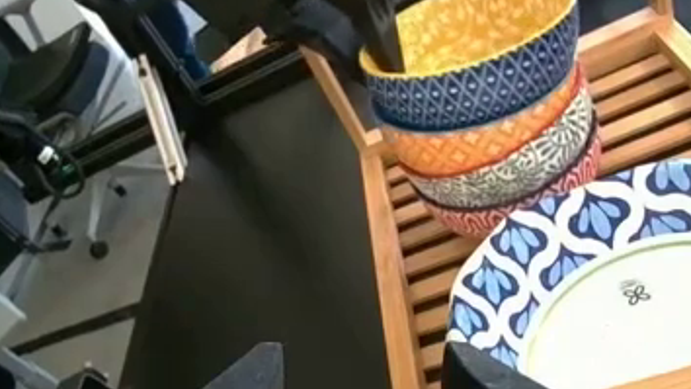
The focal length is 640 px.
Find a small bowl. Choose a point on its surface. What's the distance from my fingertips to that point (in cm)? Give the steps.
Where the fingertips would meet: pixel (381, 380), depth ≈ 10.9 cm
Small bowl: pixel (487, 36), depth ≈ 38.5 cm
Ahead = object depth - fingertip depth = 38.5 - 10.9 = 27.6 cm
Right of the fingertips ≈ 9.1 cm
Down from the fingertips ≈ -16.1 cm
Straight-line distance = √(ahead² + right² + down²) = √(27.6² + 9.1² + (-16.1)²) = 33.2 cm
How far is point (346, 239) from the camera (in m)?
0.510
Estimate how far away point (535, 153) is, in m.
0.335
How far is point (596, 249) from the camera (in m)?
0.324
